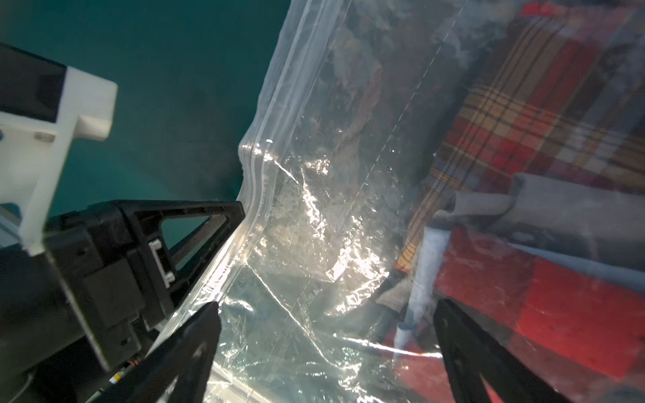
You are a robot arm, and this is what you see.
Question: I'm teleoperating. How do I nudge the gripper in its own frame to get to the tartan garment @ x=531, y=108 in centimeters? Positive means right and up and forward.
Answer: (15.0, 7.0, 11.1)

Question: In gripper coordinates, how is the crinkled vacuum bag @ x=442, y=147 offset from the fingertips in centimeters? Count right and up and forward as positive.
Answer: (9.6, 4.2, 11.9)

